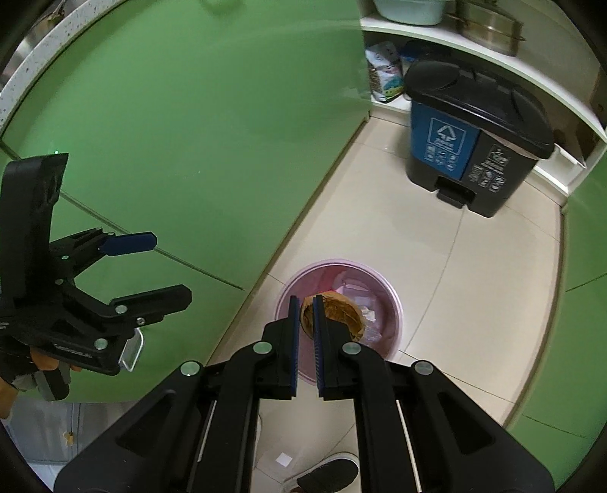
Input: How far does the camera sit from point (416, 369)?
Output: It's 6.3 cm away.
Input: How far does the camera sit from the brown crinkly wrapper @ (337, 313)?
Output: It's 12.8 cm away.
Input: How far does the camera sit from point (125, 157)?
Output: It's 22.4 cm away.
